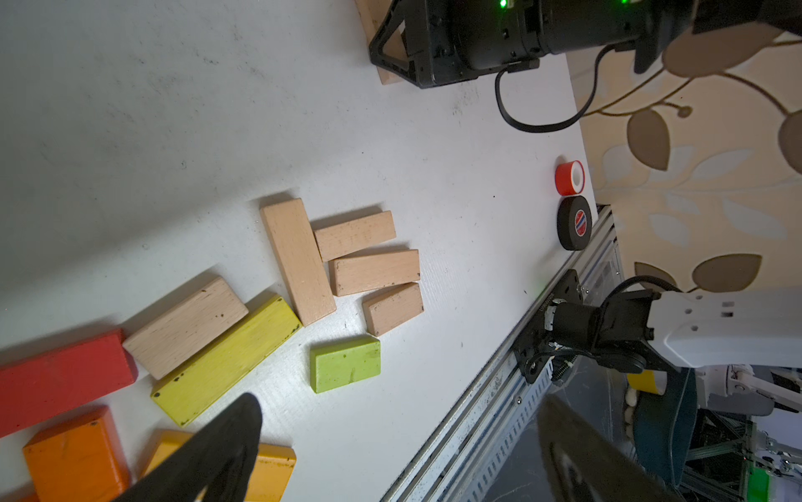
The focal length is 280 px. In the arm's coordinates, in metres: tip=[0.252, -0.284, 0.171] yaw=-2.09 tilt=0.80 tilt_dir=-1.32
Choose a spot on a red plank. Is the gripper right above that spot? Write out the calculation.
Red plank: at (71, 375)
Where the gripper would land: (287, 332)
Error right in the picture ≈ -0.108 m
Error up in the picture ≈ -0.007 m
Picture right, in the arm's axes = (cos(yaw), sin(yaw)) = (cos(-2.09), sin(-2.09)) = (-0.496, -0.868)
Picture up, in the arm's axes = (-sin(yaw), cos(yaw)) = (0.868, -0.496)
Move = error right * picture right + error up * picture up = -0.108 * (-0.496, -0.868) + (-0.007) * (0.868, -0.496) = (0.047, 0.097) m
Goal = tip + move = (0.252, -0.284) + (0.047, 0.097) = (0.299, -0.187) m
Distance to move = sqrt(0.047^2 + 0.097^2) = 0.108 m
Lined up (within 0.02 m)? 0.108 >= 0.02, so no
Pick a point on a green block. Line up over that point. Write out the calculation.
Green block: at (343, 363)
Where the gripper would land: (287, 332)
Error right in the picture ≈ 0.045 m
Error up in the picture ≈ -0.031 m
Picture right, in the arm's axes = (cos(yaw), sin(yaw)) = (cos(-2.09), sin(-2.09)) = (-0.496, -0.868)
Picture up, in the arm's axes = (-sin(yaw), cos(yaw)) = (0.868, -0.496)
Move = error right * picture right + error up * picture up = 0.045 * (-0.496, -0.868) + (-0.031) * (0.868, -0.496) = (-0.049, -0.024) m
Goal = tip + move = (0.252, -0.284) + (-0.049, -0.024) = (0.203, -0.308) m
Distance to move = sqrt((-0.049)^2 + (-0.024)^2) = 0.055 m
Lined up to begin with (within 0.02 m)? 0.055 >= 0.02, so no
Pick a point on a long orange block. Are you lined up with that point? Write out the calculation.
Long orange block: at (73, 454)
Where the gripper would land: (287, 332)
Error right in the picture ≈ -0.106 m
Error up in the picture ≈ -0.046 m
Picture right, in the arm's axes = (cos(yaw), sin(yaw)) = (cos(-2.09), sin(-2.09)) = (-0.496, -0.868)
Picture up, in the arm's axes = (-sin(yaw), cos(yaw)) = (0.868, -0.496)
Move = error right * picture right + error up * picture up = -0.106 * (-0.496, -0.868) + (-0.046) * (0.868, -0.496) = (0.013, 0.115) m
Goal = tip + move = (0.252, -0.284) + (0.013, 0.115) = (0.265, -0.169) m
Distance to move = sqrt(0.013^2 + 0.115^2) = 0.116 m
Lined up (within 0.02 m)? 0.116 >= 0.02, so no
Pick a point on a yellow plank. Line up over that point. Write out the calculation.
Yellow plank: at (188, 391)
Where the gripper would land: (287, 332)
Error right in the picture ≈ -0.059 m
Error up in the picture ≈ -0.028 m
Picture right, in the arm's axes = (cos(yaw), sin(yaw)) = (cos(-2.09), sin(-2.09)) = (-0.496, -0.868)
Picture up, in the arm's axes = (-sin(yaw), cos(yaw)) = (0.868, -0.496)
Move = error right * picture right + error up * picture up = -0.059 * (-0.496, -0.868) + (-0.028) * (0.868, -0.496) = (0.005, 0.065) m
Goal = tip + move = (0.252, -0.284) + (0.005, 0.065) = (0.257, -0.219) m
Distance to move = sqrt(0.005^2 + 0.065^2) = 0.065 m
Lined up to begin with (within 0.02 m)? 0.065 >= 0.02, so no
